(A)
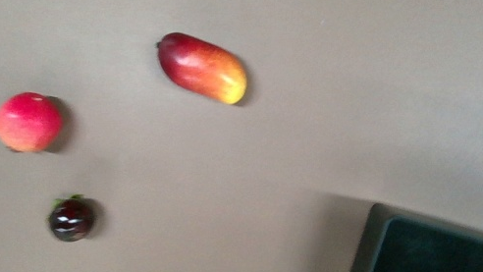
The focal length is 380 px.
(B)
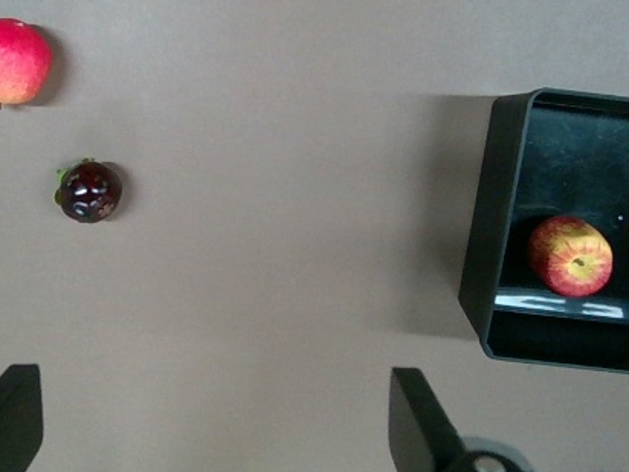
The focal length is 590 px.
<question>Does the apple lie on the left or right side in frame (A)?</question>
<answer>left</answer>
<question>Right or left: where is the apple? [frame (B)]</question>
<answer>right</answer>
